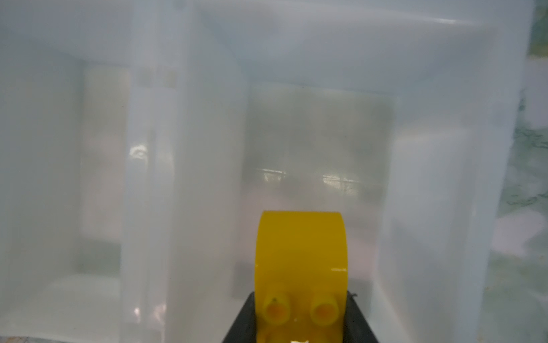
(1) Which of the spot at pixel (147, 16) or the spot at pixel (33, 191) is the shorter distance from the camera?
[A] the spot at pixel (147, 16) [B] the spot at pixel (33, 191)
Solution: A
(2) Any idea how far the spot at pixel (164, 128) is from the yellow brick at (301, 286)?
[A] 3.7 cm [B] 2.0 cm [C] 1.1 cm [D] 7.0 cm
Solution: D
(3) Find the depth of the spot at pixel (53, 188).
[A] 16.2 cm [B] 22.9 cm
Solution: A
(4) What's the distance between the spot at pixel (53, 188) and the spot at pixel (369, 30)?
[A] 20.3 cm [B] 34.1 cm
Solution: A
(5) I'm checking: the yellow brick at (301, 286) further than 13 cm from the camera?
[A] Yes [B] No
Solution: B
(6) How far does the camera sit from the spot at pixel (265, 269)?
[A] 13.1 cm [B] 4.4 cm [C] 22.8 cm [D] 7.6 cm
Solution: D
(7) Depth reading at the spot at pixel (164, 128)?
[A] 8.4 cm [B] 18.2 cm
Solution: A
